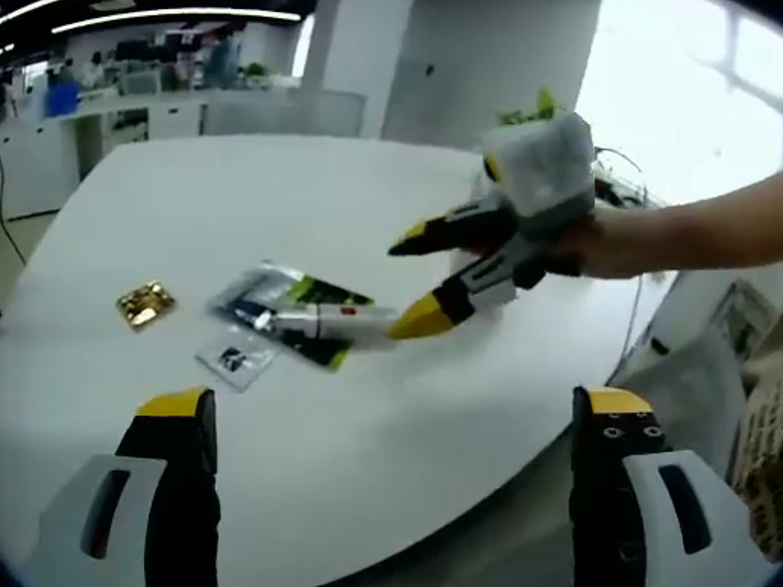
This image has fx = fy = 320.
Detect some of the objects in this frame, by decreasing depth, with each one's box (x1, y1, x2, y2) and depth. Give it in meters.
1. green plant: [243, 62, 270, 77], 4.539 m
2. green plant: [496, 88, 566, 126], 0.926 m
3. small white packet: [196, 329, 278, 391], 0.265 m

